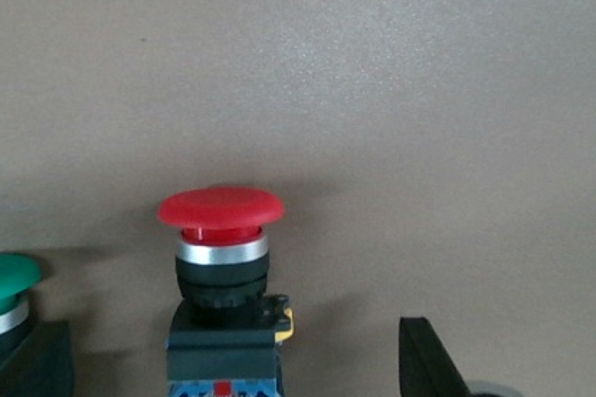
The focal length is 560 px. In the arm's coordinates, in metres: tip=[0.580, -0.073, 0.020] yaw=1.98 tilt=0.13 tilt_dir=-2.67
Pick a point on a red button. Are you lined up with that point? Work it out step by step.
Red button: pixel (222, 320)
Spot straight below the gripper: (237, 320)
Offset right in the image ~ -0.006 m
Offset up in the image ~ -0.001 m
Image right, in the arm's axes = (cos(yaw), sin(yaw)) = (cos(1.98), sin(1.98)) = (-0.398, 0.917)
Image up, in the arm's axes = (-sin(yaw), cos(yaw)) = (-0.917, -0.398)
Move = offset right * image right + offset up * image up = -0.006 * (-0.398, 0.917) + (-0.001) * (-0.917, -0.398) = (0.003, -0.005) m
Goal = tip + move = (0.580, -0.073) + (0.003, -0.005) = (0.583, -0.078) m
Length of the move = sqrt(0.003**2 + (-0.005)**2) = 0.006 m
Lined up (within 0.02 m)? 0.006 < 0.02, so yes
